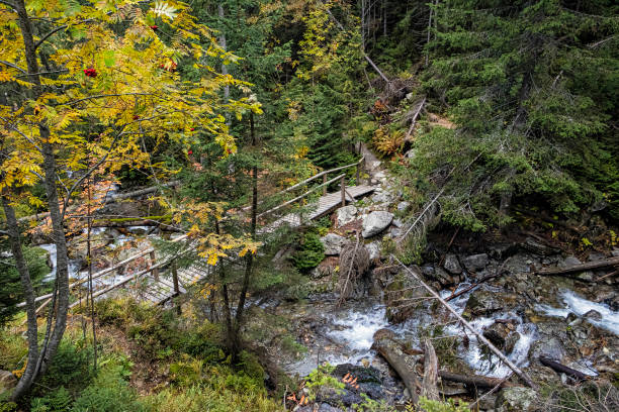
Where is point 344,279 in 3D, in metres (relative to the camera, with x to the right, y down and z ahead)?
(1.00, 2.10, 8.91)

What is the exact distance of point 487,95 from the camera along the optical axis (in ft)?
26.6

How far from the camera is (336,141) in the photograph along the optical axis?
592 inches

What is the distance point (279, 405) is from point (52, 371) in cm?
321

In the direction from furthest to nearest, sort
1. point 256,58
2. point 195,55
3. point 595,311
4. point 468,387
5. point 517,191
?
point 517,191
point 595,311
point 468,387
point 256,58
point 195,55

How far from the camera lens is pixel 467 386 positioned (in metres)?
6.01

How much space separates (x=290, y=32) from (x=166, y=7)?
17.4 metres

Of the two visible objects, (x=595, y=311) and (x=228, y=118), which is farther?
(x=595, y=311)

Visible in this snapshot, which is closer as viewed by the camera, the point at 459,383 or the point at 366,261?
the point at 459,383

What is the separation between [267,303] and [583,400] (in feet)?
23.0

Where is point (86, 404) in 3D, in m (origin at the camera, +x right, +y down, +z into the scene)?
(-2.28, 2.03, 3.19)

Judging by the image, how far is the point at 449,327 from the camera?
765cm

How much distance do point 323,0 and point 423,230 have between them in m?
13.9

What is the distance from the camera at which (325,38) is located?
15680mm

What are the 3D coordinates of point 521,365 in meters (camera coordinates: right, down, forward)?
(4.33, 3.26, 6.37)

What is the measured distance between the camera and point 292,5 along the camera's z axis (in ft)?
48.1

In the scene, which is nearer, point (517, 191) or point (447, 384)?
point (447, 384)

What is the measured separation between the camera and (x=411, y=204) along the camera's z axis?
30.7 ft

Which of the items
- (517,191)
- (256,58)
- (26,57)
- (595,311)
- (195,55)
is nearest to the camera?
(26,57)

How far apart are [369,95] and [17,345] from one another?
1564 cm

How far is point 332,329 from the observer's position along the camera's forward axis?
8.02 meters

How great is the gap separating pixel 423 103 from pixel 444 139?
6.51 metres

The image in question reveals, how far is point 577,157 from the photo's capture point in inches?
291
